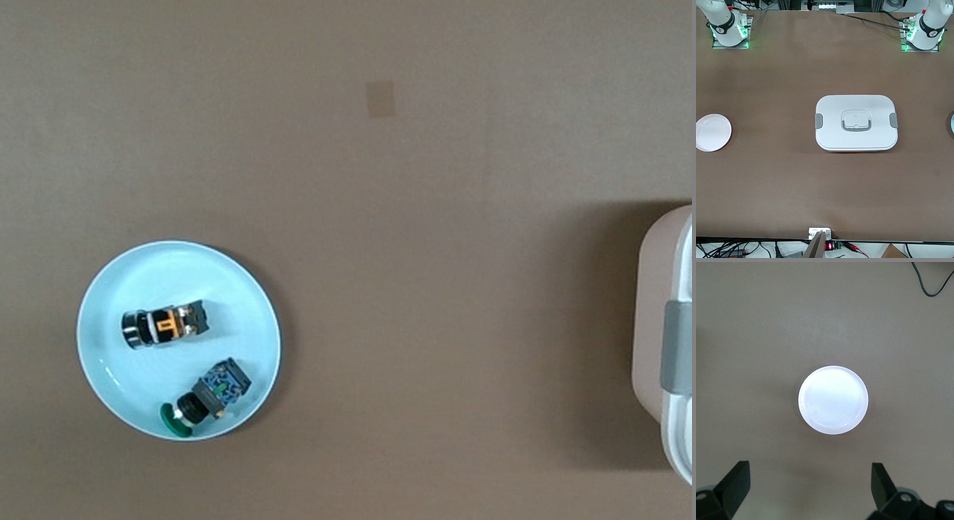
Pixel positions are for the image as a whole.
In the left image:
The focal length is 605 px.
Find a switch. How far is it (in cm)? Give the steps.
Location: (163, 324)
Opposite edges: (122, 332), (206, 318)
Span in pixels = sqrt((206 - 122)^2 + (332 - 318)^2) = 85 px
True span: about 7.3 cm
Depth = focal length * true span / span in pixels = 605 * 7.3 / 85 = 52.0 cm
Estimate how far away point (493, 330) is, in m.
0.565
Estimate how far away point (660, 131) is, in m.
0.529
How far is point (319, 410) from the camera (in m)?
0.579
